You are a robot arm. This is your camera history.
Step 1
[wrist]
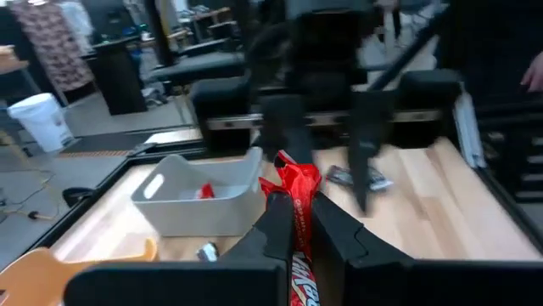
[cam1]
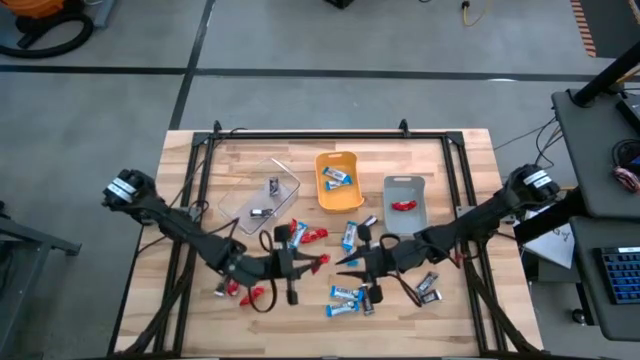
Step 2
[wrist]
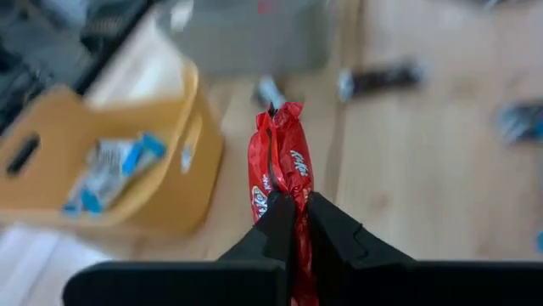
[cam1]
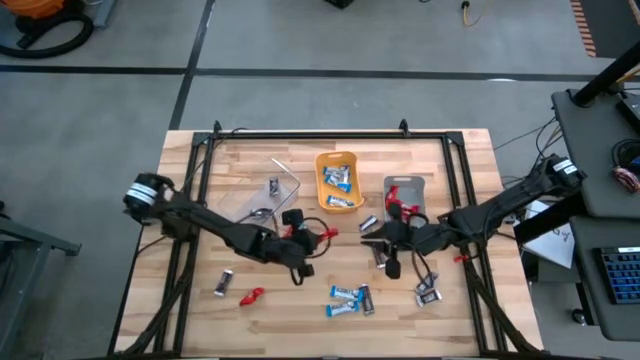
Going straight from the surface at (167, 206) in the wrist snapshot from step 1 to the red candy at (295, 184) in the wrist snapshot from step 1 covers 0.3 metres.
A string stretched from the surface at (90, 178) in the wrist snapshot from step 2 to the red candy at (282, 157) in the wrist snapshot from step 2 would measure 0.3 metres.
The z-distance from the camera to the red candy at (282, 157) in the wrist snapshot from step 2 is 0.1 metres.
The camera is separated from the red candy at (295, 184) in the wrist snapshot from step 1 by 0.1 metres.
